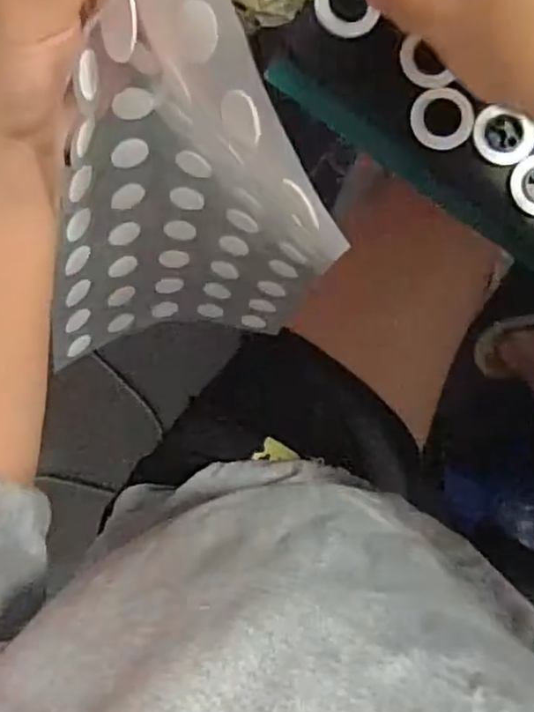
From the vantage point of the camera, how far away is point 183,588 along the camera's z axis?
264mm

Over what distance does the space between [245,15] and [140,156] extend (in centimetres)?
8.2

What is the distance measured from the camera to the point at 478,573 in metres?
0.429

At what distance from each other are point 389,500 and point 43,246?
0.870 feet

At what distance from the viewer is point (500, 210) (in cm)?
31.0

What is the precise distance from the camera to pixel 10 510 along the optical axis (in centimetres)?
31.4

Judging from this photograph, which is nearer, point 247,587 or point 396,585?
point 247,587

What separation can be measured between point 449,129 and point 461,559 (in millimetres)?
274

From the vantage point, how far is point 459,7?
225mm

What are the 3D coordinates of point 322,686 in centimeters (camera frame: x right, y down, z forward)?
(1.9, 11.4, 23.9)

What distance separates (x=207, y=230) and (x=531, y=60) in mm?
198

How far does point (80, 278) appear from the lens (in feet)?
1.194

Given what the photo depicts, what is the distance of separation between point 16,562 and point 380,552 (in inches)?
6.73

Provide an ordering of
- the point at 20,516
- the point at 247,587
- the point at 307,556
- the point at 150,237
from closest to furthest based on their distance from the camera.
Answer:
the point at 247,587 → the point at 307,556 → the point at 20,516 → the point at 150,237

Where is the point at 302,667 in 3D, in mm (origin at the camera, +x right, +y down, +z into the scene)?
(13, 108, 240)

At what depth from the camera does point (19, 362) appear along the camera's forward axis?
0.317 meters

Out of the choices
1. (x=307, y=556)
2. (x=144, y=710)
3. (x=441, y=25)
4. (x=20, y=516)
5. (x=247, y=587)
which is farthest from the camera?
(x=20, y=516)

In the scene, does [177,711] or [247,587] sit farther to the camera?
[247,587]

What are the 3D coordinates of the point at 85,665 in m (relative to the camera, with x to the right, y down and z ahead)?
(-0.059, 0.100, 0.226)

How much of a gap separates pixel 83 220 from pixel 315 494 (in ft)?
0.647

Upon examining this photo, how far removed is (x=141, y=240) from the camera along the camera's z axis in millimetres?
376

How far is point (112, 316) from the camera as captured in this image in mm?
425

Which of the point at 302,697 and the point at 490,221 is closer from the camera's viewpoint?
the point at 302,697
